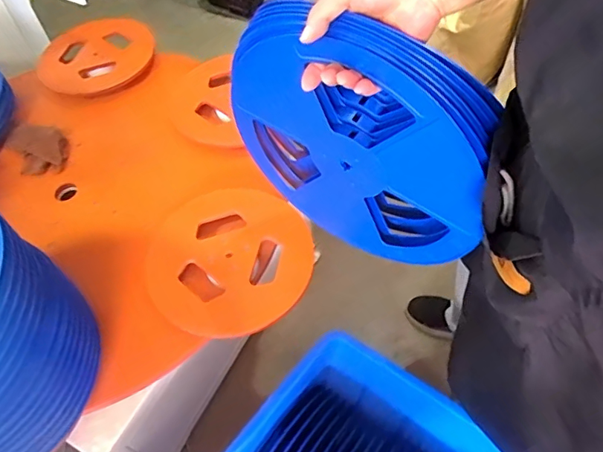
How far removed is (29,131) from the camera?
3.303 ft

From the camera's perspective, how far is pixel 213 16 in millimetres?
2034

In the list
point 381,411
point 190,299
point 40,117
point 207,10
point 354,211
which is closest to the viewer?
point 354,211

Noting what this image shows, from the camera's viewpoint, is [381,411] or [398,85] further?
[381,411]

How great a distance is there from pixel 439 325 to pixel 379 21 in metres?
0.93

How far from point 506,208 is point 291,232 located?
393 millimetres

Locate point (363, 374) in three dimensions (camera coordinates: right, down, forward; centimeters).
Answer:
(11.2, 26.8, 89.6)

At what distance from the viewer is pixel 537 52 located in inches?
11.55

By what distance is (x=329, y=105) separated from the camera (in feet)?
1.72

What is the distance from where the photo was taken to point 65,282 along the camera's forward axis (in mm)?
703

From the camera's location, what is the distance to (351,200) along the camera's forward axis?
60.6 cm

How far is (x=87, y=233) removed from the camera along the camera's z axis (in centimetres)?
89.9

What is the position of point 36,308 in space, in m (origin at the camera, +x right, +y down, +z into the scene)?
(-0.337, 0.105, 0.607)

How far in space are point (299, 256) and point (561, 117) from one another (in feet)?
1.73

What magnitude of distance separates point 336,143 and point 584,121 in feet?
0.97

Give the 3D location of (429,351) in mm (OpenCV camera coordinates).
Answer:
(313, 307, 1223)

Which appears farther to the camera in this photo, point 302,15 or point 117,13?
point 117,13

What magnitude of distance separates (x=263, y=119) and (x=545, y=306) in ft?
1.18

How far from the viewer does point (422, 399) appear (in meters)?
0.85

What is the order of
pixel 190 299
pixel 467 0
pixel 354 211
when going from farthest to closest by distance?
pixel 190 299 > pixel 354 211 > pixel 467 0

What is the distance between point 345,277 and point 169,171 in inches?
21.73

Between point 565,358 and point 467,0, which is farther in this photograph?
point 565,358

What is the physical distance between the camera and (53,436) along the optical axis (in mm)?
660
